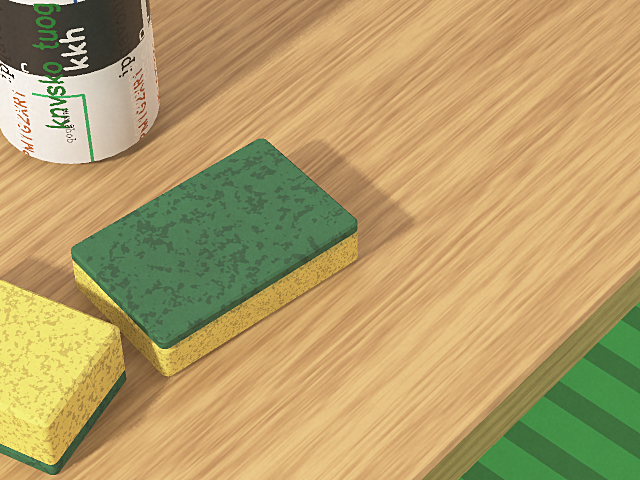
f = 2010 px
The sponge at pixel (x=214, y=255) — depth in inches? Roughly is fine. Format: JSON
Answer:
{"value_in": 32}
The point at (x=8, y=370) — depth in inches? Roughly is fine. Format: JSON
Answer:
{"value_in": 30}
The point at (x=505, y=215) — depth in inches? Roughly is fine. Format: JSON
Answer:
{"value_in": 34}
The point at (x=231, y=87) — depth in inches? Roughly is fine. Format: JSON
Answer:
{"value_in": 36}
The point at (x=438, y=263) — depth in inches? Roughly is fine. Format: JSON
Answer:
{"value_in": 34}
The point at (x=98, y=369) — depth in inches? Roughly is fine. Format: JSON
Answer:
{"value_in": 31}
